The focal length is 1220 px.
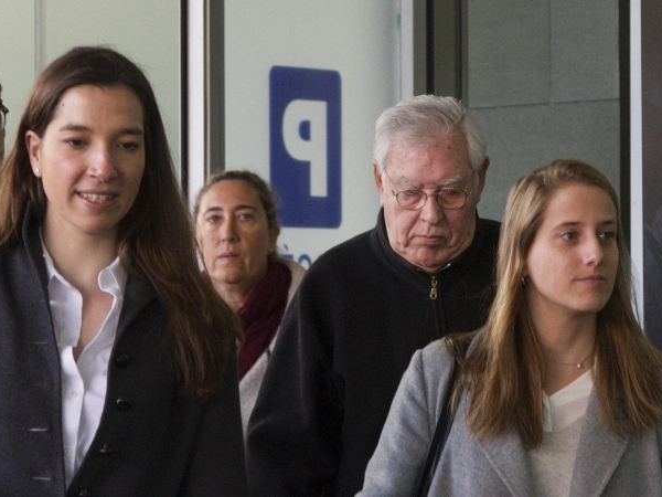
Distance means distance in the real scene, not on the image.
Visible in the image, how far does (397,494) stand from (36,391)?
93 centimetres

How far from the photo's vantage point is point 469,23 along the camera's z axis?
6.40 metres

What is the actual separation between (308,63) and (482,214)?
1.31 meters

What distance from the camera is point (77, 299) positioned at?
7.98 ft

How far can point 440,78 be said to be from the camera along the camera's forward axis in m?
6.52

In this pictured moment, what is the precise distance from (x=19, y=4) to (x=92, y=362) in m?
4.32

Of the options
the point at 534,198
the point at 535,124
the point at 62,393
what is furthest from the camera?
the point at 535,124

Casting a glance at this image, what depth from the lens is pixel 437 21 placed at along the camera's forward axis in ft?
21.5

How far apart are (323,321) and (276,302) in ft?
5.08

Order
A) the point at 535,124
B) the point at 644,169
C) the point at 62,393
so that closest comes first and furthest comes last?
the point at 62,393 → the point at 644,169 → the point at 535,124

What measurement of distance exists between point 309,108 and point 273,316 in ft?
7.69

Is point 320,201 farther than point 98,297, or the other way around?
point 320,201

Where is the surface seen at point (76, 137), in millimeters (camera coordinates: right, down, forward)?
(-496, -216, 2377)

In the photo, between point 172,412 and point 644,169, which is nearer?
point 172,412

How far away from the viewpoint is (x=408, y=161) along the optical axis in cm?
326

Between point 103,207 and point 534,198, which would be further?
point 534,198

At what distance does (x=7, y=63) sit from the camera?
6221mm

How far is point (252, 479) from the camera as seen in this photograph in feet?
10.7

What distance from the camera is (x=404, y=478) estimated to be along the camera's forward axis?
2.82 metres

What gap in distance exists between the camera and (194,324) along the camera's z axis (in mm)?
2469

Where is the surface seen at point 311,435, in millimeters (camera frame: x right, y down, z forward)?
(-50, 484, 3156)

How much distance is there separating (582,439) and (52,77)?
54.7 inches

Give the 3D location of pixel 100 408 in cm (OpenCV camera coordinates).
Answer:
(-44, 31, 234)
